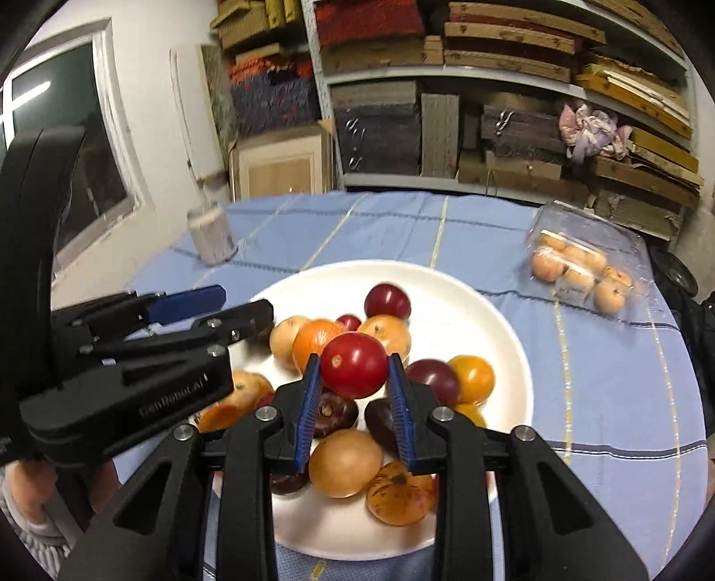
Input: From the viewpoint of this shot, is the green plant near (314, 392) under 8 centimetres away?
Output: Not in the image
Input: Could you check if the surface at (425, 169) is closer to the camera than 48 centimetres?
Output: No
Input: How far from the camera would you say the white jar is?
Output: 36.9 centimetres
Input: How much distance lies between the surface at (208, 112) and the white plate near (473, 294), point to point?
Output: 162.4 centimetres
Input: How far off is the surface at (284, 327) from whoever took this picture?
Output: 21.4 centimetres
